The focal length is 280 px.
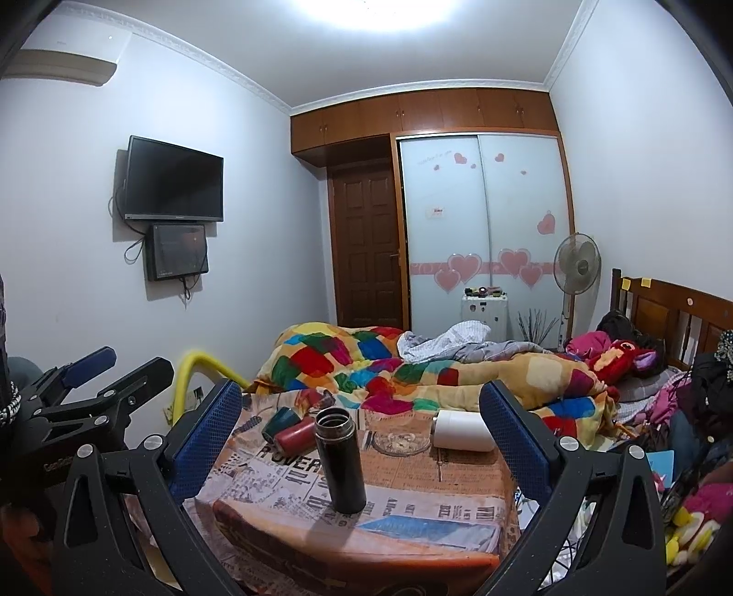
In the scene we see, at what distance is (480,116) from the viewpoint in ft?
6.217

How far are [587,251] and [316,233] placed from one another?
104.15 inches

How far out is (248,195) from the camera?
1.948 meters

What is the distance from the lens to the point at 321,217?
3.197 meters

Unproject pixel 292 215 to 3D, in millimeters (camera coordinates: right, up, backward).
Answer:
(-625, 847, -2603)

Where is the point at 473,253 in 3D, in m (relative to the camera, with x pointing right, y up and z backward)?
(0.968, 0.419, -2.209)

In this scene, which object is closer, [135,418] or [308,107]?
[135,418]

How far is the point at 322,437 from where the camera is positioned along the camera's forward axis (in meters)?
0.364

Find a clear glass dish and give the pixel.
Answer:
[401, 443]

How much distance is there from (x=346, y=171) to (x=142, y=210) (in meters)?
2.443

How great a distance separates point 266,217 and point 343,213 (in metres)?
1.161

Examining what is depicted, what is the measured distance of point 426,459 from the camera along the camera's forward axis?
0.512 metres

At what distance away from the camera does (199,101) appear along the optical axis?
4.233 feet

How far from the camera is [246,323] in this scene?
1956 millimetres

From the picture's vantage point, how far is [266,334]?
7.206ft

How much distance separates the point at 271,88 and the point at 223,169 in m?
1.001

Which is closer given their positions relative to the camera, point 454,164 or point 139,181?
point 139,181

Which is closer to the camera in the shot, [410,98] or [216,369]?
[216,369]
